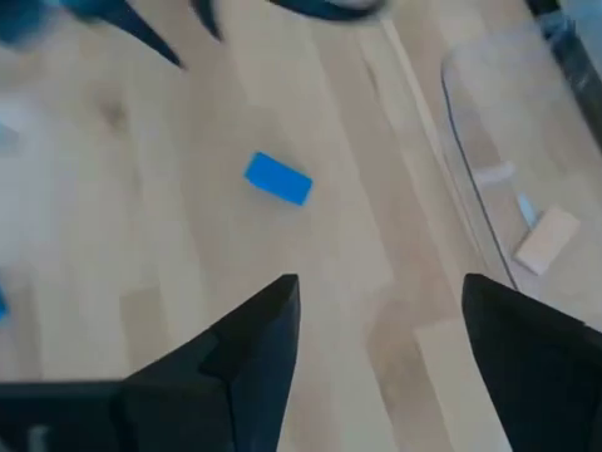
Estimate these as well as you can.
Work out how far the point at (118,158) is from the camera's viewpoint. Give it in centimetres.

50.0 cm.

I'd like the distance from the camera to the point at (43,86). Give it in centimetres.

54.5 cm.

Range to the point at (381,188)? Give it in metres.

0.427 m.

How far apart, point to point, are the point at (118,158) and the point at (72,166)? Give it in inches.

2.3 in.

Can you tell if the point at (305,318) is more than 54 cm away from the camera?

No.

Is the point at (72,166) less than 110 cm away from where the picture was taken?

Yes.

